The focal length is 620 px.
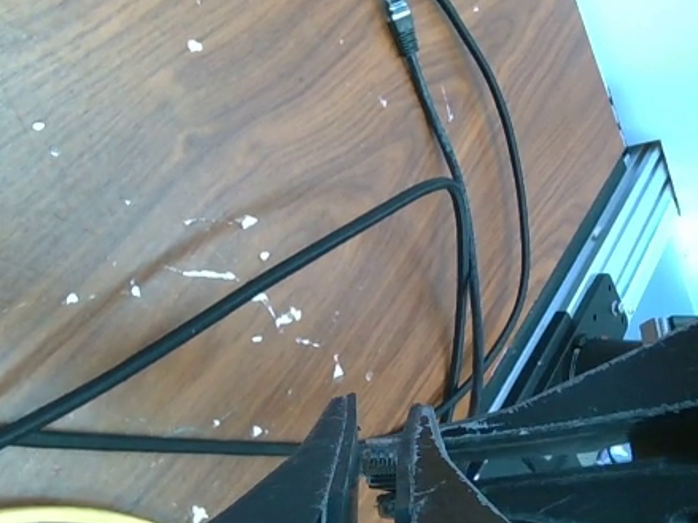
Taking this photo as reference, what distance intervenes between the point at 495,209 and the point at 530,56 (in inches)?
5.40

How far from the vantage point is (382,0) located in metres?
0.386

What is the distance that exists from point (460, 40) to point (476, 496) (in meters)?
0.403

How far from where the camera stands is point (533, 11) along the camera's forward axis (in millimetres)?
503

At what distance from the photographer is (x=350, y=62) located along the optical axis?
36.7 cm

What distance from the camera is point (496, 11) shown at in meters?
0.468

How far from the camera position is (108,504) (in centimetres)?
26.5

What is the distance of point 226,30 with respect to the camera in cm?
31.5

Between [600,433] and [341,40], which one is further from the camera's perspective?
[341,40]

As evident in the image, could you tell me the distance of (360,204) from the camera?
0.367m

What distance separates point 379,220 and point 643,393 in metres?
0.237

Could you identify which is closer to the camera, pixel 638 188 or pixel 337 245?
pixel 337 245

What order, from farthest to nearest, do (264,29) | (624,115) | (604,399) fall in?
1. (624,115)
2. (264,29)
3. (604,399)

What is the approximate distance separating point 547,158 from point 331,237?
0.856ft

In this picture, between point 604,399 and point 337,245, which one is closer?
point 604,399

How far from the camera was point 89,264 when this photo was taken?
267 millimetres

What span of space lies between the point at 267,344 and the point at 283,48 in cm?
15.4

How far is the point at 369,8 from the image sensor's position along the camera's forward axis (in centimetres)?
37.9

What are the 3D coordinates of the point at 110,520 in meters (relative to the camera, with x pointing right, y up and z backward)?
(-0.096, -0.105, -0.253)

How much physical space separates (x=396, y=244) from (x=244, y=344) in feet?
0.401

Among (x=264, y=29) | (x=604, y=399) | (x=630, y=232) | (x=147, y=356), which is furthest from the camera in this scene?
(x=630, y=232)

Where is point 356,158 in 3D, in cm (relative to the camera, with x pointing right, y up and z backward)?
(0.5, 5.9, -36.7)

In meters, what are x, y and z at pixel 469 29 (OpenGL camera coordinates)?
(0.086, 0.164, -0.445)
